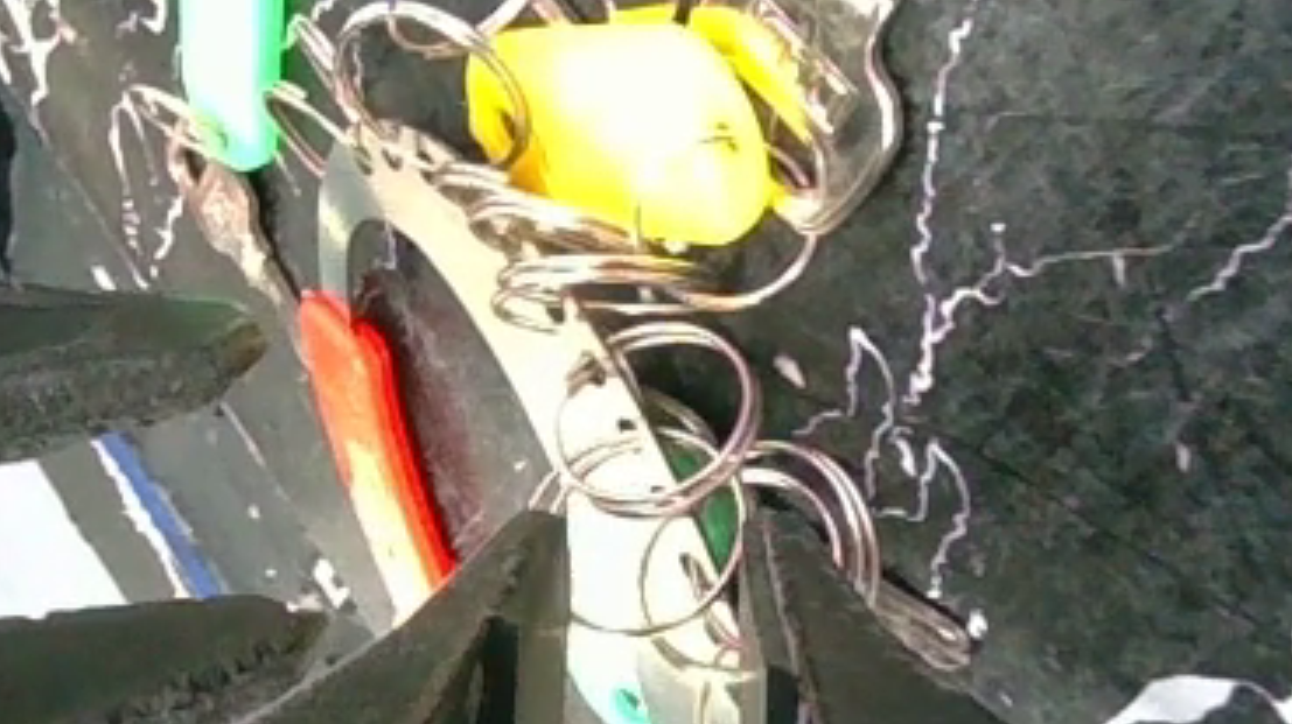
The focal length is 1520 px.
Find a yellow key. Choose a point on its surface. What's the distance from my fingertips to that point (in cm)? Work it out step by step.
Where the fingertips would meet: pixel (643, 541), depth: about 14.9 cm
Yellow key: pixel (642, 127), depth: about 14.9 cm
Ahead = object depth - fingertip depth = 14.9 - 14.9 = 0.0 cm
Right of the fingertips: about 0.0 cm
Down from the fingertips: about -4.1 cm
Distance = sqrt(ahead^2 + right^2 + down^2) = sqrt(0.0^2 + 0.0^2 + (-4.1)^2) = 4.1 cm
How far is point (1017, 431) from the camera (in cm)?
13.6
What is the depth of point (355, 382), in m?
0.217
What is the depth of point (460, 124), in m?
0.180
